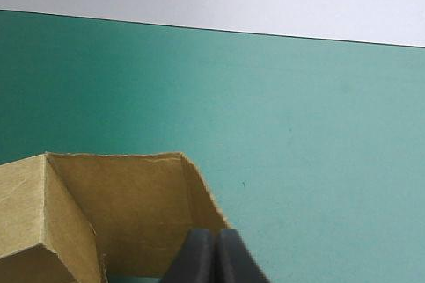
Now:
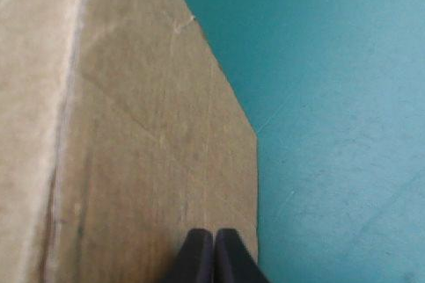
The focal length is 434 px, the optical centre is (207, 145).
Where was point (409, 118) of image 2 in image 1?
[245, 231]
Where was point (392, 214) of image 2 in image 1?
out of view
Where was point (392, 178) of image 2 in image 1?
hidden
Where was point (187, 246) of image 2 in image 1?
on the gripper
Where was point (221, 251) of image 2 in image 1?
on the gripper
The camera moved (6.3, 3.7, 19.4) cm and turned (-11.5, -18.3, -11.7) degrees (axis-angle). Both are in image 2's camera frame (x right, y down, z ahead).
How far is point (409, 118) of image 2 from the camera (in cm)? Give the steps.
Match in image 1: (245, 231)
Lens distortion: small
Without the rotation = (245, 231) rotated by (11.5, 18.3, 11.7) degrees = (380, 167)
Parallax in y = 167 − 118 = 49 px
Pixels from centre = 167 − 145 = 22 px
Depth = (focal length × move down − pixels from centre × move ahead) / parallax = (434 × 3.7 − 22 × 19.4) / 49 = (1605.8 − 426.8) / 49 = 1179 / 49 = 24.1 cm
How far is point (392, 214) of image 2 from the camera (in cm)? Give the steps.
Match in image 1: out of view, so can't triangulate
Depth by eye ≈ 23.1 cm
